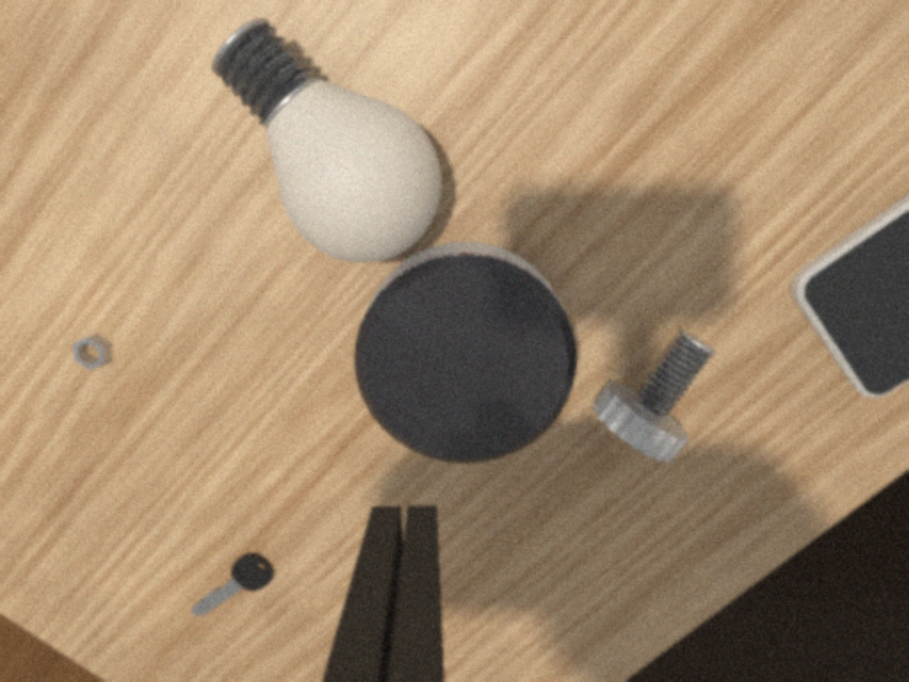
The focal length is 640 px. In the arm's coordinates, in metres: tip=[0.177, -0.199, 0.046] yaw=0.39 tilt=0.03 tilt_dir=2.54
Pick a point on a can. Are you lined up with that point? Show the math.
Can: pixel (466, 354)
Spot straight below the gripper: (433, 339)
Offset right in the image ≈ 0.012 m
Offset up in the image ≈ -0.006 m
Image right, in the arm's axes = (cos(yaw), sin(yaw)) = (cos(0.39), sin(0.39)) = (0.925, 0.380)
Image up, in the arm's axes = (-sin(yaw), cos(yaw)) = (-0.380, 0.925)
Move = offset right * image right + offset up * image up = 0.012 * (0.925, 0.380) + (-0.006) * (-0.380, 0.925) = (0.013, -0.001) m
Target = tip + move = (0.177, -0.199) + (0.013, -0.001) = (0.190, -0.200) m
Distance to move = sqrt(0.013^2 + (-0.001)^2) = 0.013 m
Lined up (within 0.02 m)? 0.013 < 0.02, so yes
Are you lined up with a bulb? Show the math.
Bulb: pixel (334, 151)
Spot straight below the gripper: (433, 339)
Offset right in the image ≈ -0.028 m
Offset up in the image ≈ 0.068 m
Image right, in the arm's axes = (cos(yaw), sin(yaw)) = (cos(0.39), sin(0.39)) = (0.925, 0.380)
Image up, in the arm's axes = (-sin(yaw), cos(yaw)) = (-0.380, 0.925)
Move = offset right * image right + offset up * image up = -0.028 * (0.925, 0.380) + 0.068 * (-0.380, 0.925) = (-0.052, 0.052) m
Target = tip + move = (0.177, -0.199) + (-0.052, 0.052) = (0.125, -0.147) m
Distance to move = sqrt((-0.052)^2 + 0.052^2) = 0.074 m
Lined up (within 0.02 m)? 0.074 >= 0.02, so no
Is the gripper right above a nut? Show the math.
Nut: pixel (86, 357)
Spot straight below the gripper: (433, 339)
Offset right in the image ≈ -0.151 m
Offset up in the image ≈ -0.018 m
Image right, in the arm's axes = (cos(yaw), sin(yaw)) = (cos(0.39), sin(0.39)) = (0.925, 0.380)
Image up, in the arm's axes = (-sin(yaw), cos(yaw)) = (-0.380, 0.925)
Move = offset right * image right + offset up * image up = -0.151 * (0.925, 0.380) + (-0.018) * (-0.380, 0.925) = (-0.133, -0.074) m
Target = tip + move = (0.177, -0.199) + (-0.133, -0.074) = (0.044, -0.273) m
Distance to move = sqrt((-0.133)^2 + (-0.074)^2) = 0.152 m
Lined up (within 0.02 m)? 0.152 >= 0.02, so no
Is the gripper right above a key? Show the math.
Key: pixel (238, 581)
Spot straight below the gripper: (433, 339)
Offset right in the image ≈ -0.099 m
Offset up in the image ≈ -0.133 m
Image right, in the arm's axes = (cos(yaw), sin(yaw)) = (cos(0.39), sin(0.39)) = (0.925, 0.380)
Image up, in the arm's axes = (-sin(yaw), cos(yaw)) = (-0.380, 0.925)
Move = offset right * image right + offset up * image up = -0.099 * (0.925, 0.380) + (-0.133) * (-0.380, 0.925) = (-0.041, -0.161) m
Target = tip + move = (0.177, -0.199) + (-0.041, -0.161) = (0.136, -0.360) m
Distance to move = sqrt((-0.041)^2 + (-0.161)^2) = 0.166 m
Lined up (within 0.02 m)? 0.166 >= 0.02, so no
